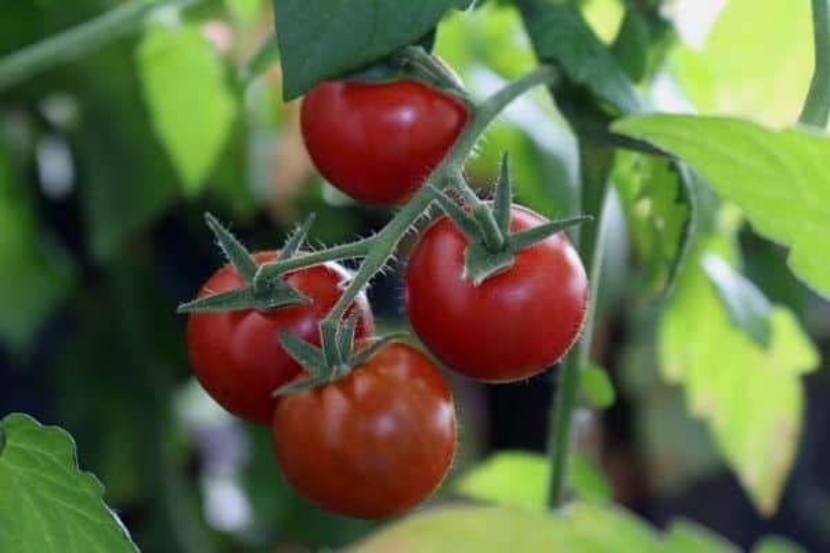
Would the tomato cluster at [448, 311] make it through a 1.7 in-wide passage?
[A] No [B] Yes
[A]
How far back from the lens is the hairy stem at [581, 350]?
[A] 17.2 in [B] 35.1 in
[A]
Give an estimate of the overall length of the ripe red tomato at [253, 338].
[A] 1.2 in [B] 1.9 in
[A]
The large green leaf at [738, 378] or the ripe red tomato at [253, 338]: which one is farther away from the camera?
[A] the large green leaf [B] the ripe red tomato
[A]
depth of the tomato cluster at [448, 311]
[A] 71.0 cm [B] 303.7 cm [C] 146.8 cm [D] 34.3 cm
[D]
